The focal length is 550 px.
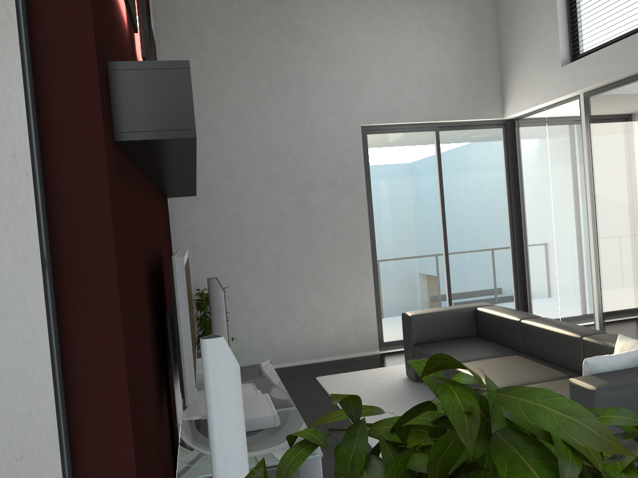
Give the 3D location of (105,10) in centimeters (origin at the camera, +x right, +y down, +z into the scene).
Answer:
(-84, -90, 218)

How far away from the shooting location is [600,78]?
520cm

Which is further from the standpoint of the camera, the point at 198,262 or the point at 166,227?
the point at 198,262

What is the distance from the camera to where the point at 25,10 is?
1.78 metres

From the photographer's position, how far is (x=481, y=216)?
6.94 metres

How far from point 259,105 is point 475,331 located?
132 inches

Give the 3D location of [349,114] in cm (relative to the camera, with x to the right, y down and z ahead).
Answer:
(35, -144, 642)

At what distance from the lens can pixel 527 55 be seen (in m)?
6.27

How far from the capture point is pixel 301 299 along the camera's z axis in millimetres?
6318

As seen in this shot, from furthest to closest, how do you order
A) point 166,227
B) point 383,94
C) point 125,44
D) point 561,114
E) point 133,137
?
point 383,94
point 561,114
point 166,227
point 125,44
point 133,137

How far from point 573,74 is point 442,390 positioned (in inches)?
237

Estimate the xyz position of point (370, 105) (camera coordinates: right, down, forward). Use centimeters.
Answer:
(60, -157, 647)

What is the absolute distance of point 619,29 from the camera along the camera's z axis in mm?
5137

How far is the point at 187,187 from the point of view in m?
4.45

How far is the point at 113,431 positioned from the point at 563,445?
1.81 metres

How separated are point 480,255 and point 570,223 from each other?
1206 millimetres

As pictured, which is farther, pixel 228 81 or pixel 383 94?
pixel 383 94

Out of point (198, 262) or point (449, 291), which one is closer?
point (198, 262)

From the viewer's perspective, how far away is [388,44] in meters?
6.51

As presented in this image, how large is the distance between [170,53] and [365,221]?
285 cm

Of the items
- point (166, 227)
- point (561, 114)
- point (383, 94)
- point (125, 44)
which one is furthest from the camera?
point (383, 94)

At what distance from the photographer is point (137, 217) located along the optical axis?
2.67 meters

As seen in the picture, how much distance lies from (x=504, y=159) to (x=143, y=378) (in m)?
5.81
